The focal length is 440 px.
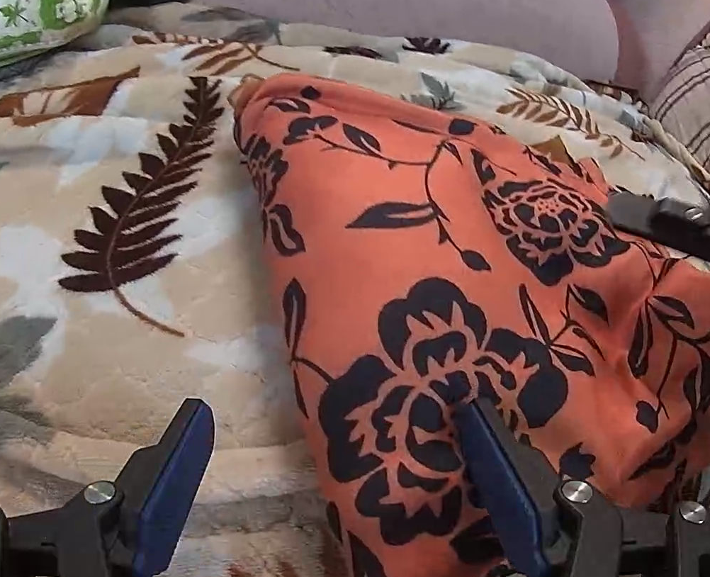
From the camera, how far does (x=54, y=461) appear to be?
0.370ft

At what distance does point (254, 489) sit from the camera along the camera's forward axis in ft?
0.421

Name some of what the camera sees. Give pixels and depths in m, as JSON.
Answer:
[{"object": "plush cream blanket", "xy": [3, 203], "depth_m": 0.195}]

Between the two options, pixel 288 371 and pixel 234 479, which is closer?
pixel 234 479

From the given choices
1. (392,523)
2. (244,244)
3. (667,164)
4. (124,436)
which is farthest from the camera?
(667,164)

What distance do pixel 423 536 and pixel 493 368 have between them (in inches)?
1.99

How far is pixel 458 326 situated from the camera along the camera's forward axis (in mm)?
121

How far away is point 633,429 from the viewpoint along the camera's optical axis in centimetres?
11.6

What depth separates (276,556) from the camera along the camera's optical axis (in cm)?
12.5

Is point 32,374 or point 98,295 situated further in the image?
point 98,295

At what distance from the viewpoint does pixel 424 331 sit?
0.390 feet

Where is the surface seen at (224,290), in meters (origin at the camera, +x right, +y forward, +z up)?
(-0.061, 0.196, -0.001)

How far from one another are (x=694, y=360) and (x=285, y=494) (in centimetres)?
15.8

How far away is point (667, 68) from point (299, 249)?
0.774 m

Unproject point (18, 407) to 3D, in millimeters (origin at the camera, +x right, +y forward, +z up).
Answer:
(-135, 132, -48)

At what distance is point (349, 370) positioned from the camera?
11.4 cm

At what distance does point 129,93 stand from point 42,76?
0.134 metres

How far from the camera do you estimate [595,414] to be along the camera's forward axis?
0.385ft
